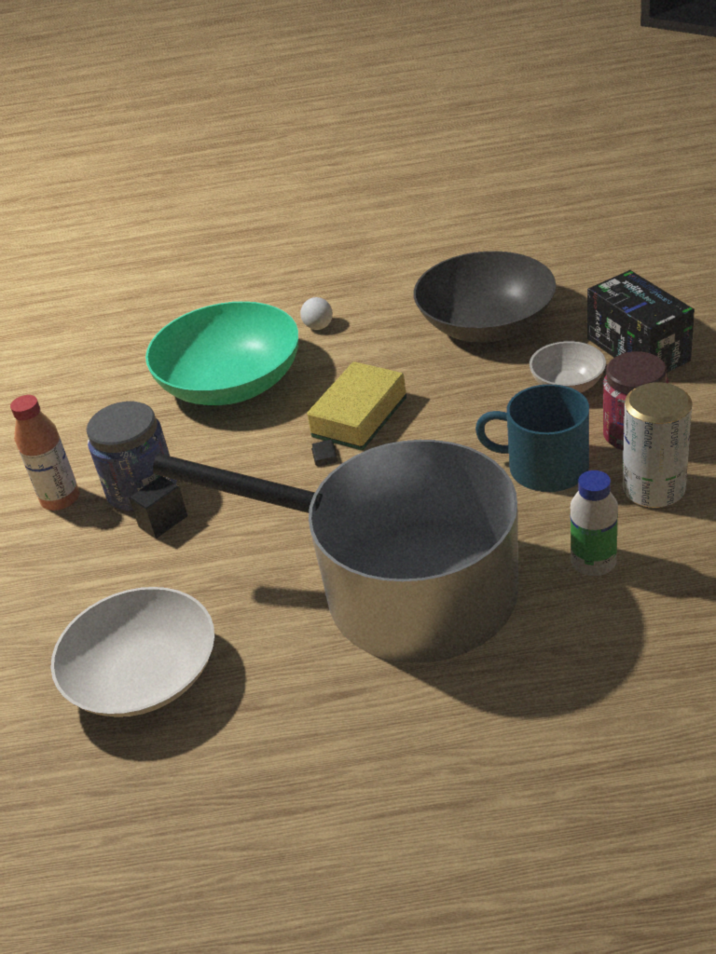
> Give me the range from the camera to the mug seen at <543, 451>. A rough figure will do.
Roughly 4ft.
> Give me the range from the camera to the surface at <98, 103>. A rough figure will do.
Roughly 7ft.
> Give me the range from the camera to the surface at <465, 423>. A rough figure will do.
Roughly 5ft.
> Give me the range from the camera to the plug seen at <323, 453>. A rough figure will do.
Roughly 5ft.
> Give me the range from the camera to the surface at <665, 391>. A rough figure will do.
Roughly 4ft.
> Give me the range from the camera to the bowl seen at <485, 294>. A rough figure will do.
Roughly 5ft.
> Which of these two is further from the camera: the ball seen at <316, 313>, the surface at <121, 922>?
The ball seen at <316, 313>.
